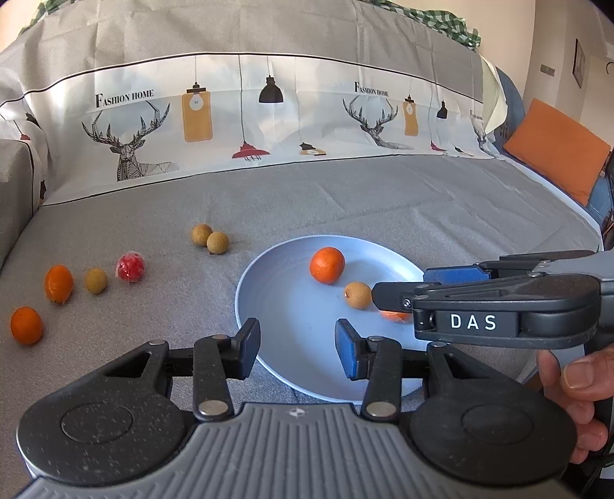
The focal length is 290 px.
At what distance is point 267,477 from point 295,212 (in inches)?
15.23

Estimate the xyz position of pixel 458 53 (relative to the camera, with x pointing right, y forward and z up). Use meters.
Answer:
(0.609, 0.767, 0.779)

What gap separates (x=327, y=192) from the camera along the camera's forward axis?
467 mm

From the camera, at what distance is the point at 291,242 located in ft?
1.013

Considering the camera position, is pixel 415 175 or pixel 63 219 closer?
pixel 63 219

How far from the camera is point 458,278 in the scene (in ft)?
0.587

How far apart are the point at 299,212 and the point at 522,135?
137.1cm

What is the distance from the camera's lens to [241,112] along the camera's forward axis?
1.841 ft

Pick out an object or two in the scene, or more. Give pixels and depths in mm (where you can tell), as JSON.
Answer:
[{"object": "orange cushion", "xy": [557, 154]}, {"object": "light blue plate", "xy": [276, 307], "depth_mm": 263}, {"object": "brown longan", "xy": [358, 294], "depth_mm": 261}, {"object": "red wrapped fruit", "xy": [131, 266], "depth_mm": 258}]

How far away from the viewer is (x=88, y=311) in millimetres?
228

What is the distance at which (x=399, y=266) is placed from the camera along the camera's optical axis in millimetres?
305

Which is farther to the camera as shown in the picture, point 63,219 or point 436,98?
point 436,98

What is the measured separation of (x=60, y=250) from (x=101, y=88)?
36.0cm

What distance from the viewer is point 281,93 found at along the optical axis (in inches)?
22.86

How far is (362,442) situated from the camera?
5.0 cm

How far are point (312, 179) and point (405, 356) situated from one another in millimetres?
447

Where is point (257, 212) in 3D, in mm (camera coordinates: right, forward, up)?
(-61, 401, 61)

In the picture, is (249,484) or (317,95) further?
(317,95)
